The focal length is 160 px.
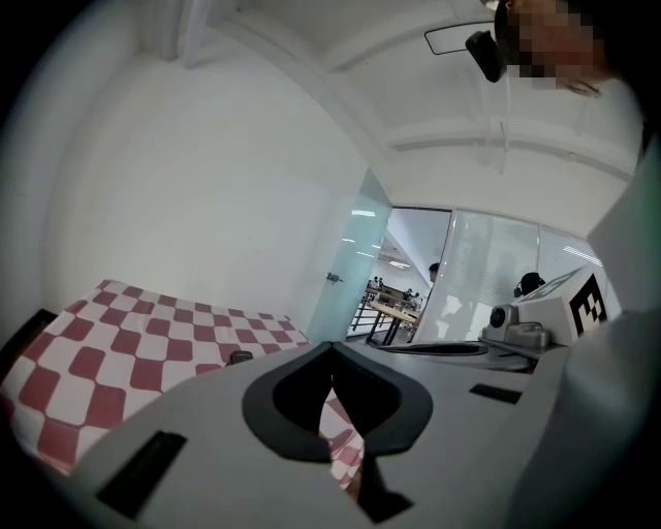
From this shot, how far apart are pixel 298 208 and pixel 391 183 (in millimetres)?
1817

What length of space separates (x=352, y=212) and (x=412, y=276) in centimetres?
171.0

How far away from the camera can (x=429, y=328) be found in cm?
156.8

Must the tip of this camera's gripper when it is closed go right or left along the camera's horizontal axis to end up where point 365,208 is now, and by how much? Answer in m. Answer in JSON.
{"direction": "right", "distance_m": 0.405}

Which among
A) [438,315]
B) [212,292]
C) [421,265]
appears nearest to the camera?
[212,292]

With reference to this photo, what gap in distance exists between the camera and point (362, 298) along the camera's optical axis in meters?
2.180

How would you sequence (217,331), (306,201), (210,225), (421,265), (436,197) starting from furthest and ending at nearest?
1. (421,265)
2. (436,197)
3. (306,201)
4. (210,225)
5. (217,331)

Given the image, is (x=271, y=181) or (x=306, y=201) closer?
(x=271, y=181)

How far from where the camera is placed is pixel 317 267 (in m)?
1.580

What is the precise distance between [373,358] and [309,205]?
4.702ft

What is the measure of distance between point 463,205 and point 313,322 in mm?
2335

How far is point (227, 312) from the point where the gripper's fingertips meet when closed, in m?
0.636

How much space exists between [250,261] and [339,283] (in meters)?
0.988

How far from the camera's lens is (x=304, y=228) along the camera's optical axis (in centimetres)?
138.3

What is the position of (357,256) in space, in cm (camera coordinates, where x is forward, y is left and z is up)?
(191.0, -33.4, 10.5)

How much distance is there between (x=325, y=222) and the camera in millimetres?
1527

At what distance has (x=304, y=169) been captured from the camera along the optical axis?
4.037 feet

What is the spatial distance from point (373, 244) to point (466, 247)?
3.843 feet

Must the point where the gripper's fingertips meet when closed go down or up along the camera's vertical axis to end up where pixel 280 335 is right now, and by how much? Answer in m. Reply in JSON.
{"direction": "down", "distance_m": 0.223}

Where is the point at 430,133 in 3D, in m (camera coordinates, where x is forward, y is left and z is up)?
(1.703, -1.502, 1.995)

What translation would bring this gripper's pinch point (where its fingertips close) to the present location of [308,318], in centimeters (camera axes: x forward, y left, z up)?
(152.3, 25.3, -52.9)

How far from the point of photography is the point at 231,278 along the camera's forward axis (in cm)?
105.0

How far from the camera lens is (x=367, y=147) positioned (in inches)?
76.00

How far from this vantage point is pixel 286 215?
1243 millimetres

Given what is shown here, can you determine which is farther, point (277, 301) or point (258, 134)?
point (277, 301)

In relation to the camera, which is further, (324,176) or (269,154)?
(324,176)

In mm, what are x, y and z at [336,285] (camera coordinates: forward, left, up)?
(1744, -60, -231)
